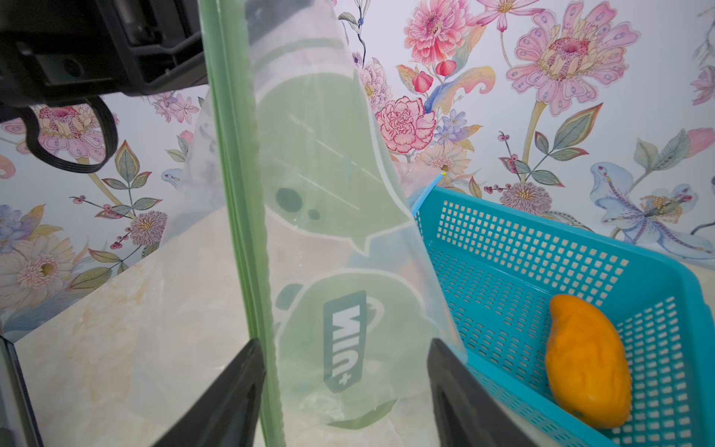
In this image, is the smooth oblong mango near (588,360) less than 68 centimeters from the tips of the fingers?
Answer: Yes
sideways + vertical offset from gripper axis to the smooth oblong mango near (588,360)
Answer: Right by 25.7 centimeters, down by 16.4 centimeters
